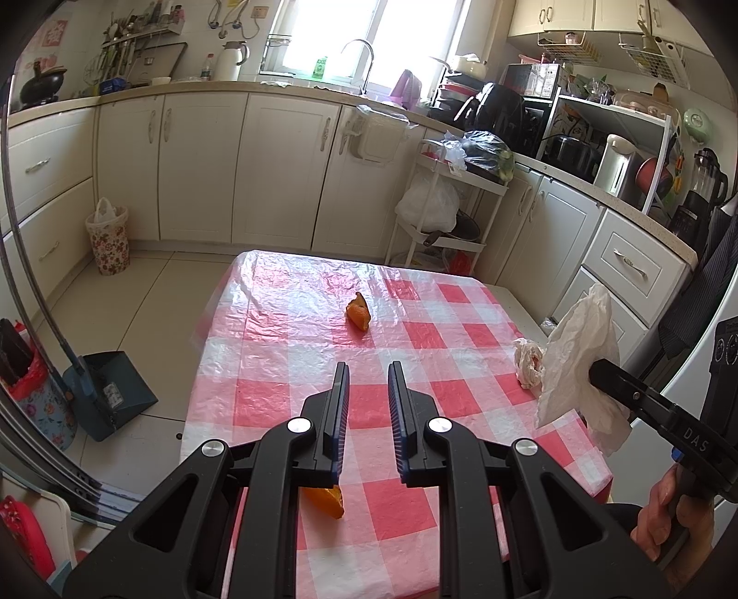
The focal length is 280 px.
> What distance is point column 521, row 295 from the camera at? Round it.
I'd estimate 1.02 m.
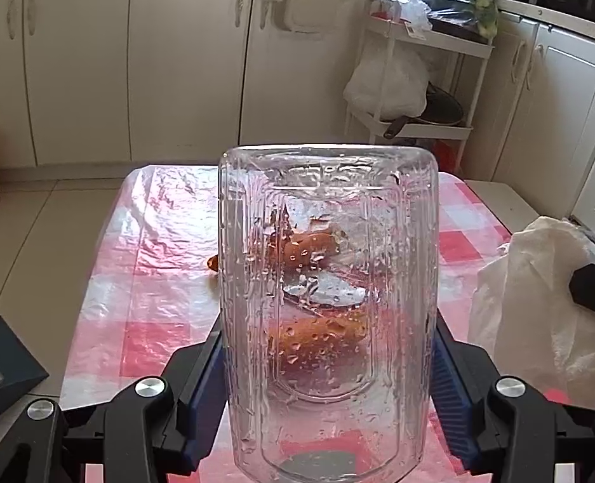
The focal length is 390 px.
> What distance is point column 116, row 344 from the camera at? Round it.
I'd estimate 0.28 m.
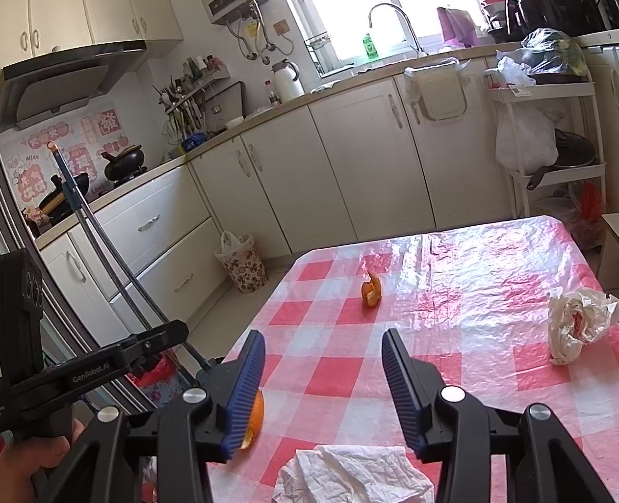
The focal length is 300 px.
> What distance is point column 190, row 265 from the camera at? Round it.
I'd estimate 1.47 m.
